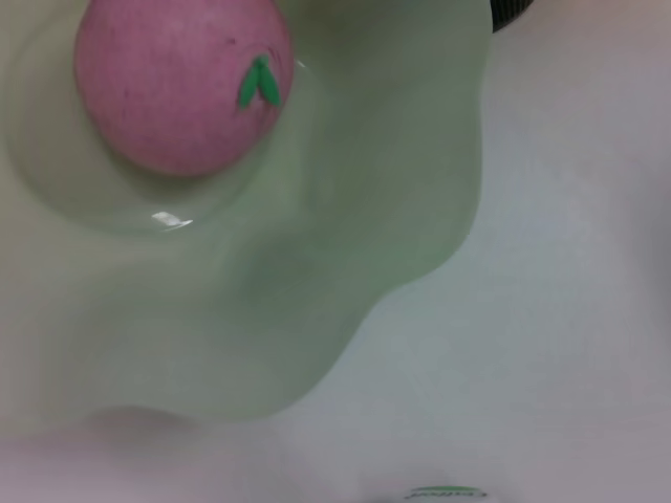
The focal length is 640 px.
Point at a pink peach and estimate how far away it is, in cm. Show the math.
Location: (179, 85)
Opposite edges: (78, 88), (289, 88)
Apparent size = 289 − 78 = 211 px
Actual size ≈ 6.3 cm
Distance from the camera = focal length × actual size / apparent size = 640 × 6.3 / 211 = 19.1 cm
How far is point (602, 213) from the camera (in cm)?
25.5
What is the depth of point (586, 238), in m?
0.252
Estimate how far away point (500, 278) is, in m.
0.243
